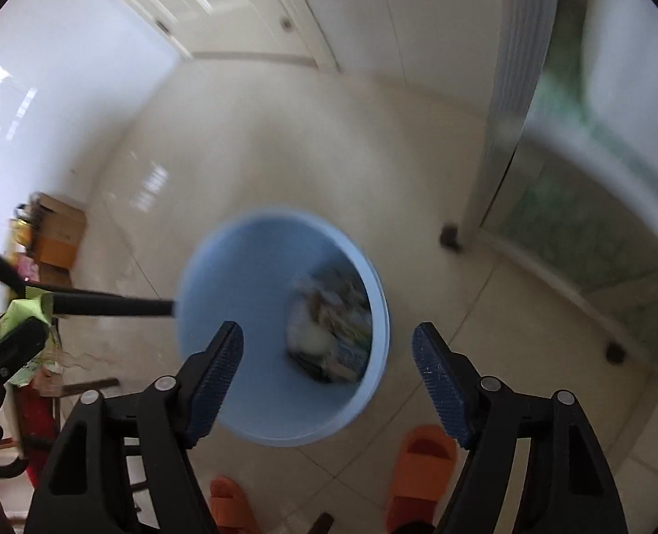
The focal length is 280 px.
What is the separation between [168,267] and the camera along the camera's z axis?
0.690 metres

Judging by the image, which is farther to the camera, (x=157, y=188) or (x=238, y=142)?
(x=157, y=188)

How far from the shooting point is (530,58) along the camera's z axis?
7.8 cm

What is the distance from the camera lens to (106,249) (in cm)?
83.5

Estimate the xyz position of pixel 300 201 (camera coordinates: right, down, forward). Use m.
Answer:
(-0.061, -0.139, 0.596)

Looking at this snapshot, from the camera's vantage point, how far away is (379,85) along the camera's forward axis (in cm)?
58.7

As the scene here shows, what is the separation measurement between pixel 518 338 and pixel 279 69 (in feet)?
3.061

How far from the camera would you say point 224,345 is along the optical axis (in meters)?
0.092

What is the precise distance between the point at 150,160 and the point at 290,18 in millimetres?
701

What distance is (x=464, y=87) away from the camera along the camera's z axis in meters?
0.448

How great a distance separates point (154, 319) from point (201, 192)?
376 mm

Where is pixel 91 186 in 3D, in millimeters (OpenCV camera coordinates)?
(-1185, -388, 1016)

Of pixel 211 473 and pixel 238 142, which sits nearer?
pixel 211 473

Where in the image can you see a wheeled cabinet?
(582, 215)

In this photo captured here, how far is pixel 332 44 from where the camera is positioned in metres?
0.544

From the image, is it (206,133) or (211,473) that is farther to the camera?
(206,133)

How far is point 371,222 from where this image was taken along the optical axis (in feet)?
1.756

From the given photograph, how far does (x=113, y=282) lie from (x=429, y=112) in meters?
1.072

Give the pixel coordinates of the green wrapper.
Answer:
[21, 312]
